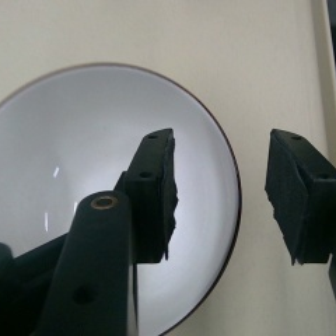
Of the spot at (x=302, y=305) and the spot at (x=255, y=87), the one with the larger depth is the spot at (x=255, y=87).
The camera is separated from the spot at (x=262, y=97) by 7.7 inches.
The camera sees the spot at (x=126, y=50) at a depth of 8.5 inches.
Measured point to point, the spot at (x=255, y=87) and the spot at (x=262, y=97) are 0.3 inches apart.
